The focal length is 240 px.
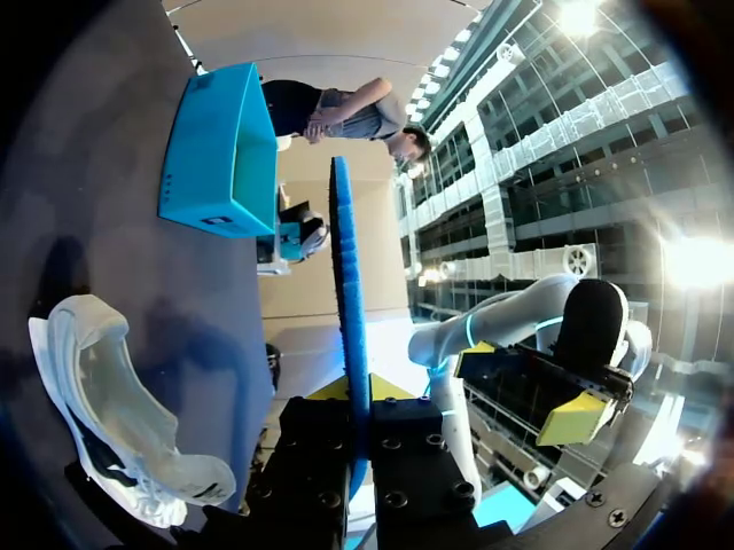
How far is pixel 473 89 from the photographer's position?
338.6cm

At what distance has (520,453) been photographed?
126.54 inches

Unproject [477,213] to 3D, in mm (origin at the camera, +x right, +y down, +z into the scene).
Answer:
(2374, -1419, 4589)

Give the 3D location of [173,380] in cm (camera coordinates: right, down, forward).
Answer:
(-31.4, 16.5, 28.1)

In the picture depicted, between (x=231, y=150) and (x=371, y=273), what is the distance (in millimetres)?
2217

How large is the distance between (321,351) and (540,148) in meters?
3.911

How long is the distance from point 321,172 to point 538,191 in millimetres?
3469

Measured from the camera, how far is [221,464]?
0.136 metres

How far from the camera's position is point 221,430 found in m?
0.403

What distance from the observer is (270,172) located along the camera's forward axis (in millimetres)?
634

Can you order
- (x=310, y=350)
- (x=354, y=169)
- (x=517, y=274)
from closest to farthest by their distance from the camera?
(x=310, y=350), (x=354, y=169), (x=517, y=274)

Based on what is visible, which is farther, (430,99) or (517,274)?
(430,99)

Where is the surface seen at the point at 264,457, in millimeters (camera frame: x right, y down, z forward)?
(-913, 1606, 1631)

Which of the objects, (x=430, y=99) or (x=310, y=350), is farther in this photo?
(x=430, y=99)

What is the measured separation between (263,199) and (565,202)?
409.7cm

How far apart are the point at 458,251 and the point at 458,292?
0.961 meters

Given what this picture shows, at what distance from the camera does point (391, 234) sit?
102.94 inches

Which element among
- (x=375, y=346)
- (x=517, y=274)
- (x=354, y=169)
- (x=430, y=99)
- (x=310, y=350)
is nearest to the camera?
(x=375, y=346)

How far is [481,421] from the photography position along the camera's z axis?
4.457m

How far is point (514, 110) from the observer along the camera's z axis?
2.981 meters

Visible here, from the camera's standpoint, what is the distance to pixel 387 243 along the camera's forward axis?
258.1 centimetres

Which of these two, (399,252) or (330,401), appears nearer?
(330,401)

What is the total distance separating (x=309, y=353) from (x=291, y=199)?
1.631m
